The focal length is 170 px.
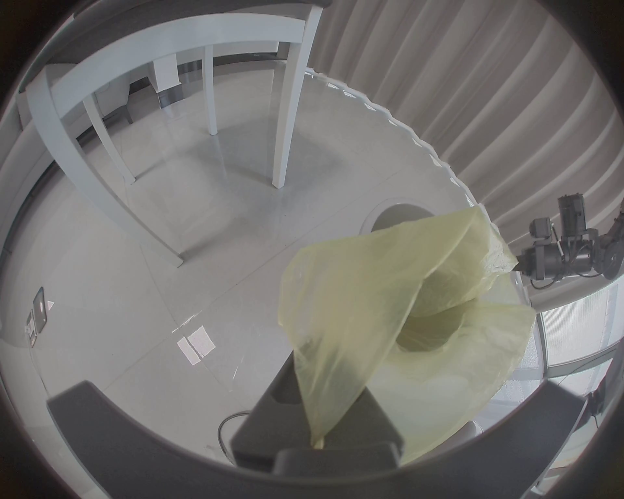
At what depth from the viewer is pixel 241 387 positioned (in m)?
0.266

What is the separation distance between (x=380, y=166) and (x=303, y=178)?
1.226 ft

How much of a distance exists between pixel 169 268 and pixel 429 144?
150.7 cm

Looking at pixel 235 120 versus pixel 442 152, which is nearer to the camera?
pixel 235 120

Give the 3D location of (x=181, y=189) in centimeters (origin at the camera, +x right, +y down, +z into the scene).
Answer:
(-37.3, -17.2, 38.7)

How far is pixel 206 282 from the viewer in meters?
0.327

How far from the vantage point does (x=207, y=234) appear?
365 mm

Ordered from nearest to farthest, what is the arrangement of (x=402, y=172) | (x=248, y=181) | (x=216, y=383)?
(x=216, y=383) < (x=248, y=181) < (x=402, y=172)

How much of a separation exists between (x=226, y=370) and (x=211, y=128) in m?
0.731

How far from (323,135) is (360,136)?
0.710 feet

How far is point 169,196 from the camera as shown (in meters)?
0.371

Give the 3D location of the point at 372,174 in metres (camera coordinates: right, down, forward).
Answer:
(0.235, -0.298, 0.606)

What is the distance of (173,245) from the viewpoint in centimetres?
33.2

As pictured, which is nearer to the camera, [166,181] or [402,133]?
[166,181]

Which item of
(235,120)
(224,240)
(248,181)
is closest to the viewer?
(224,240)

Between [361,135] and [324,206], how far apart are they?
0.543 metres

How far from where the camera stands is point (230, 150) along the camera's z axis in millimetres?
480

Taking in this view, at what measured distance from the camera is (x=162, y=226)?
1.111 feet

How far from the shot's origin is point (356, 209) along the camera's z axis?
1.670 ft

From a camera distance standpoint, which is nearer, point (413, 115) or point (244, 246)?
point (244, 246)

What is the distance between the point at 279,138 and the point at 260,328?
1.336ft

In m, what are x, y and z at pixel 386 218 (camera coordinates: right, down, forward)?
(0.101, -0.044, 0.217)

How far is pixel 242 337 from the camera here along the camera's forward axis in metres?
0.307
